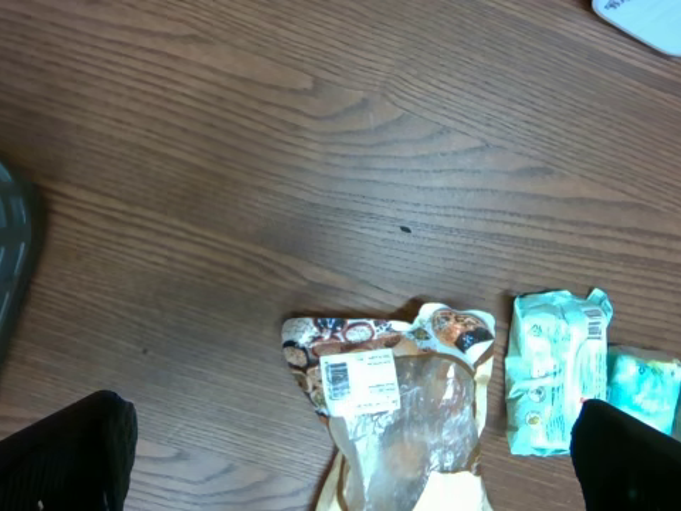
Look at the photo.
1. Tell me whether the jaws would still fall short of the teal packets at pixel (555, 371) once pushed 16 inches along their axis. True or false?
false
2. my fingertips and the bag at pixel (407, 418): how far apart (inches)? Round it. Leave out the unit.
9
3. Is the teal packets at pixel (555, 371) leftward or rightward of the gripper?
right
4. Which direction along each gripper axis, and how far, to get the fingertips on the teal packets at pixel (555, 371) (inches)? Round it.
right: 6 / down: 6 / forward: 8
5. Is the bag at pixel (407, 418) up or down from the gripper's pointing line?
down
